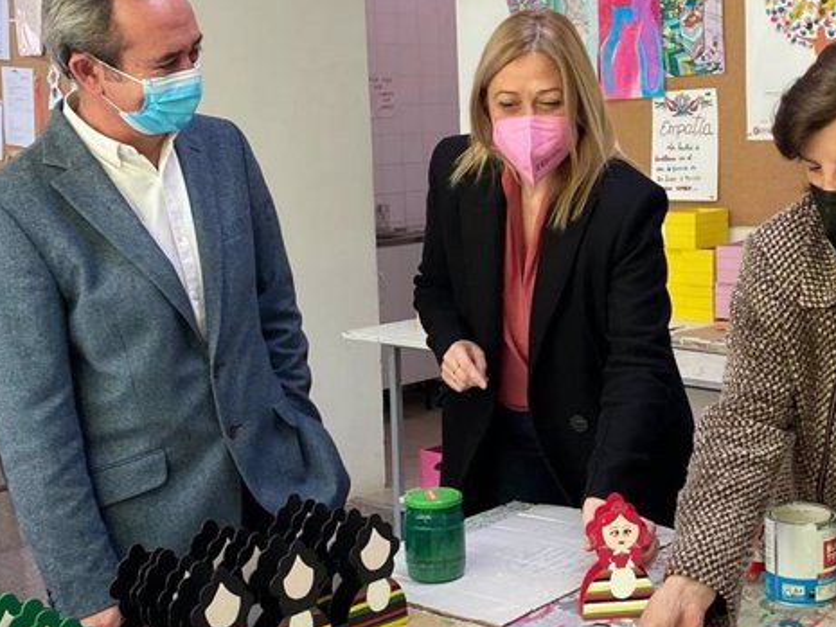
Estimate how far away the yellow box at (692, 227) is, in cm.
351.0
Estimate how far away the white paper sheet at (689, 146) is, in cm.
359.4
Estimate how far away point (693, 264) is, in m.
3.486
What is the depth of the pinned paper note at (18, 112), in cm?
478.5
